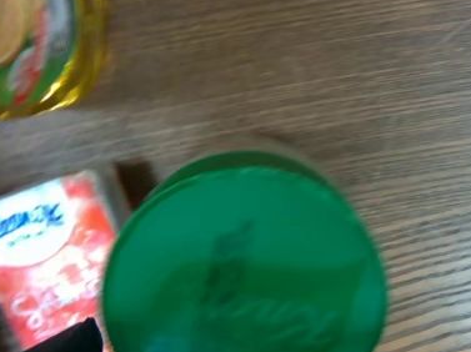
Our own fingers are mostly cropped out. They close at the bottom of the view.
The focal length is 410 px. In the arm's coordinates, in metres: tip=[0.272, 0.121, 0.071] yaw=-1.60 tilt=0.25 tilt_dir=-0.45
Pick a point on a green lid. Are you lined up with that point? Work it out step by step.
Green lid: pixel (245, 288)
Going straight down, the gripper lands at: (294, 343)
Offset right in the image ~ -0.011 m
Offset up in the image ~ 0.014 m
Image right, in the arm's axes = (cos(yaw), sin(yaw)) = (cos(-1.60), sin(-1.60)) = (-0.029, -1.000)
Image up, in the arm's axes = (-sin(yaw), cos(yaw)) = (1.000, -0.029)
Move = offset right * image right + offset up * image up = -0.011 * (-0.029, -1.000) + 0.014 * (1.000, -0.029) = (0.014, 0.011) m
Target = tip + move = (0.272, 0.121) + (0.014, 0.011) = (0.286, 0.132) m
Distance to move = sqrt(0.014**2 + 0.011**2) = 0.018 m
Lined up (within 0.02 m)? 0.018 < 0.02, so yes
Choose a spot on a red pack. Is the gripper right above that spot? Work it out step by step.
Red pack: pixel (34, 237)
Going straight down, the gripper lands at: (294, 343)
Offset right in the image ~ -0.085 m
Offset up in the image ~ 0.011 m
Image right, in the arm's axes = (cos(yaw), sin(yaw)) = (cos(-1.60), sin(-1.60)) = (-0.029, -1.000)
Image up, in the arm's axes = (-sin(yaw), cos(yaw)) = (1.000, -0.029)
Move = offset right * image right + offset up * image up = -0.085 * (-0.029, -1.000) + 0.011 * (1.000, -0.029) = (0.013, 0.085) m
Target = tip + move = (0.272, 0.121) + (0.013, 0.085) = (0.285, 0.206) m
Distance to move = sqrt(0.013**2 + 0.085**2) = 0.086 m
Lined up (within 0.02 m)? 0.086 >= 0.02, so no
